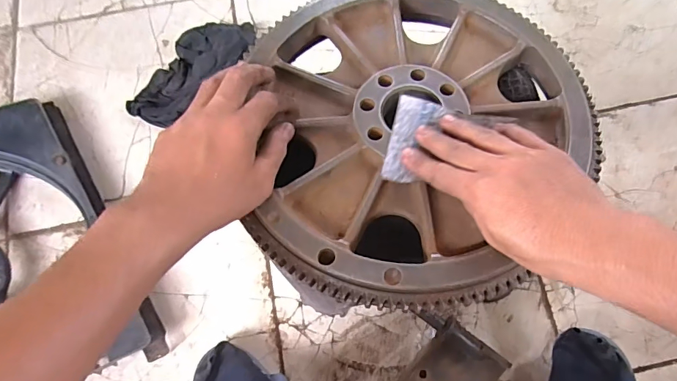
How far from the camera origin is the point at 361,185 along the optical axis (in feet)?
1.15

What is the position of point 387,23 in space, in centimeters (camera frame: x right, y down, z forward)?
(5.0, -15.9, 42.6)

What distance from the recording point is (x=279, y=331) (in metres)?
0.66

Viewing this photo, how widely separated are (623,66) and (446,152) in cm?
59.4

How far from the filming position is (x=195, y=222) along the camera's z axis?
0.29 metres

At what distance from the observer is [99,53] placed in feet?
2.86

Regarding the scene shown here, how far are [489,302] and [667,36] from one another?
0.56 m

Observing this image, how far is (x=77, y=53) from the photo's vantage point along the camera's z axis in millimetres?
877

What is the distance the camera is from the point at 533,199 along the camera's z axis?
0.25 m

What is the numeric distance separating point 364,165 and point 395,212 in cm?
4.7

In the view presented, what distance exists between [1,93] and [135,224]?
2.575 ft

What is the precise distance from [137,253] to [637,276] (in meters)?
0.28

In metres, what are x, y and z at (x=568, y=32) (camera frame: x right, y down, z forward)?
(0.406, -0.277, 0.733)

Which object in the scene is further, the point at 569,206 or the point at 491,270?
the point at 491,270

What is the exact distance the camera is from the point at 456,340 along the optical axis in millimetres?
563

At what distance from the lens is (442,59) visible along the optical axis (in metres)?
0.39

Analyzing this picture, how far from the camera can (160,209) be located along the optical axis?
0.919 ft

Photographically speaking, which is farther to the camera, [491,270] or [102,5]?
[102,5]

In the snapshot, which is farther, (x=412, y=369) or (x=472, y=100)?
(x=412, y=369)

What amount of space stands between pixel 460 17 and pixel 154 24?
655 mm

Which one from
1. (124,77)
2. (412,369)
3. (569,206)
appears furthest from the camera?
(124,77)

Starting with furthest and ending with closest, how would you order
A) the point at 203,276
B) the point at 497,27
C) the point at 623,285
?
1. the point at 203,276
2. the point at 497,27
3. the point at 623,285

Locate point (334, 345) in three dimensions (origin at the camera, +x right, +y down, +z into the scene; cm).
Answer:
(-0.3, 22.8, 63.8)
